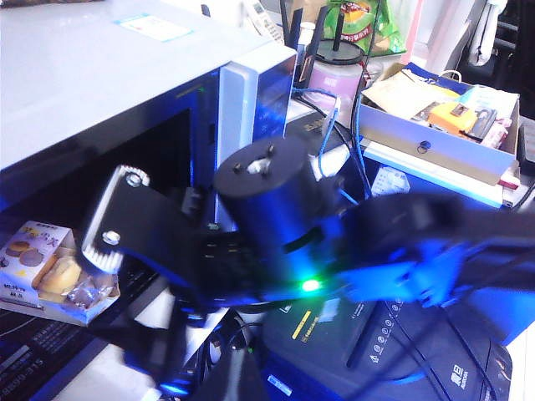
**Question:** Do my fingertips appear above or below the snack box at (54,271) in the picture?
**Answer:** below

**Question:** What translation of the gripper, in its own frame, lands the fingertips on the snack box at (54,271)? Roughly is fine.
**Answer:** left by 7 inches / down by 6 inches / forward by 8 inches

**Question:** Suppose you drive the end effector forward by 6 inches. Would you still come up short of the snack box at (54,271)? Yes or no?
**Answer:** yes

